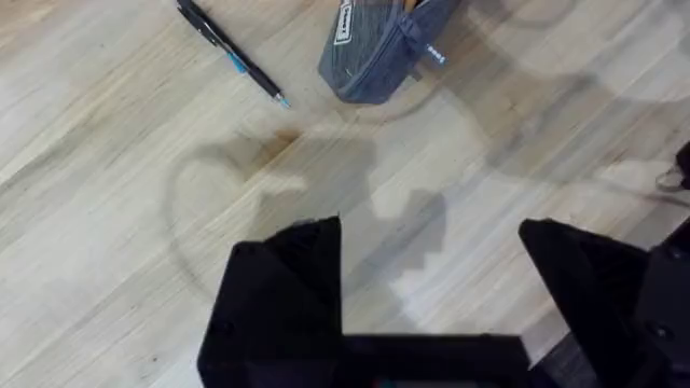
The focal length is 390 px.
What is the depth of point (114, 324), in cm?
37.2
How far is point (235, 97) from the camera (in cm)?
38.1
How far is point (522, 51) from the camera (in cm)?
42.2
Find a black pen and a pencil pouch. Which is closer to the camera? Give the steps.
Black pen: at (199, 21), depth: about 36.4 cm
Pencil pouch: at (382, 38), depth: about 31.1 cm
Comparison: 31.1 < 36.4
Closer to the camera: pencil pouch
